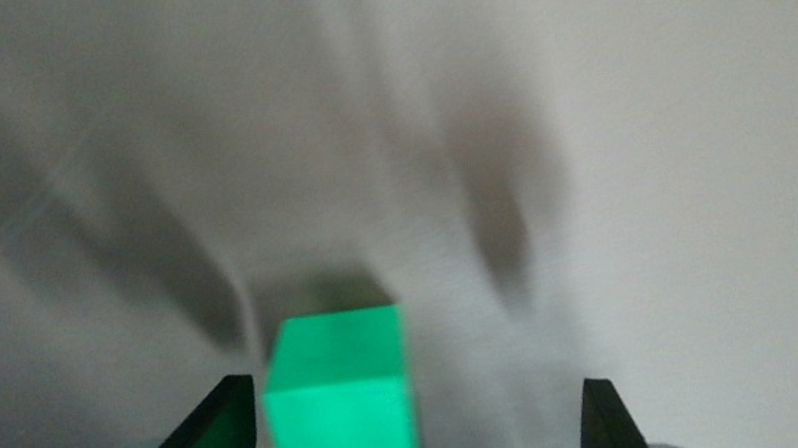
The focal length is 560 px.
is the green cube @ <343, 405> more right than the gripper fingers
Yes or no? (Use "missing" if it's out of view.) -> no
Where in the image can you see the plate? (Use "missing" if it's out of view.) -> missing
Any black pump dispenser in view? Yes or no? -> no
